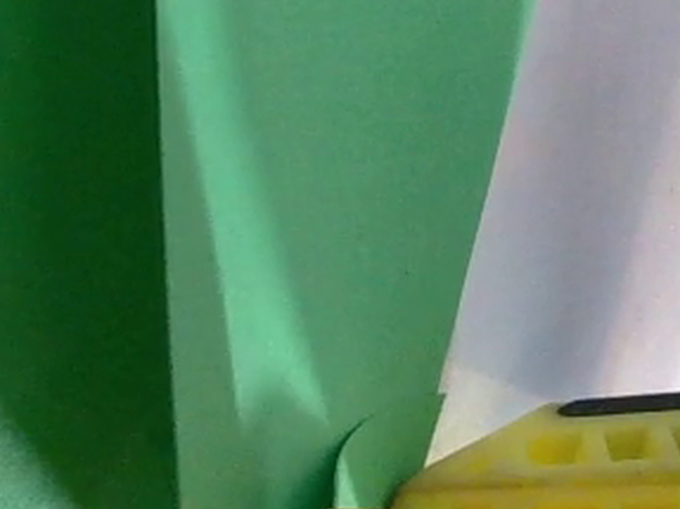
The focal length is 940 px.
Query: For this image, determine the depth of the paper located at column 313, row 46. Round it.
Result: 4 in
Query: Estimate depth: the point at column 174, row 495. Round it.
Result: 4 in
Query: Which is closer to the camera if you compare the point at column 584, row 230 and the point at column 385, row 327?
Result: The point at column 385, row 327
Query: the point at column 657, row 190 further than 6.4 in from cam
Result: Yes
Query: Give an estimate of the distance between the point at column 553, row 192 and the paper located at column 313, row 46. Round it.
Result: 4 in
